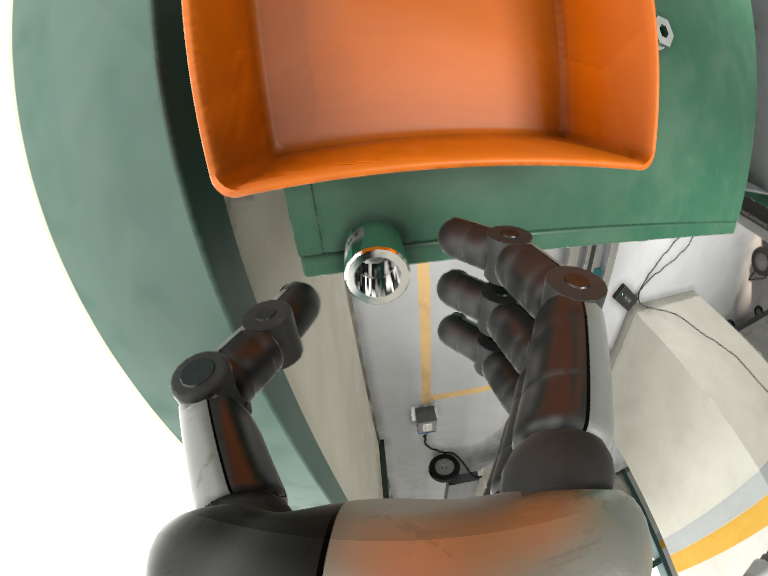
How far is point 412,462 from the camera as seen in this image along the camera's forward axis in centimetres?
169.6

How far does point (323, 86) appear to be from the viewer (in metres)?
0.13

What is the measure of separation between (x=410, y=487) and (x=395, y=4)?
234.8 cm

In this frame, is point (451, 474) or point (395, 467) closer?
point (451, 474)

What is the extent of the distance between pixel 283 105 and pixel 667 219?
0.28 meters

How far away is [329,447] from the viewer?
1.426ft

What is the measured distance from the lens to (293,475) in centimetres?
26.7

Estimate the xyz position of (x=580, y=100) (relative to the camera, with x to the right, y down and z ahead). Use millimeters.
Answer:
(98, -93, 120)

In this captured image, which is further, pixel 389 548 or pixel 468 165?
pixel 468 165

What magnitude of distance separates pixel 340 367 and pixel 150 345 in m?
0.52

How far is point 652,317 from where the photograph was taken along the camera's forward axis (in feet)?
3.63

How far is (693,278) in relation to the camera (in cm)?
116.6

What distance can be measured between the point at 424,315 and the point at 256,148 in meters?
1.03

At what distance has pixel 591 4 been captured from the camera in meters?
0.08

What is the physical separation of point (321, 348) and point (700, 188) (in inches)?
20.65

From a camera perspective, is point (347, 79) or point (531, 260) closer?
point (531, 260)

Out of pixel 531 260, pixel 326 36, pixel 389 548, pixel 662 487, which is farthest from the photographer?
pixel 662 487

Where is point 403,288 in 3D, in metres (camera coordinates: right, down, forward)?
(0.009, 0.000, 0.150)

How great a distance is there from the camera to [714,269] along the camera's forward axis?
45.40 inches

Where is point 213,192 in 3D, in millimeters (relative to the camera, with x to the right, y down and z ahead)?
(-95, -53, 156)

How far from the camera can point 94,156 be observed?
107 mm

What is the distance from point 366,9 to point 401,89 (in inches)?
1.72

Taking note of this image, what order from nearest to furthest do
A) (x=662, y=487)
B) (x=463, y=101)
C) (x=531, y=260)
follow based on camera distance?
(x=531, y=260)
(x=463, y=101)
(x=662, y=487)
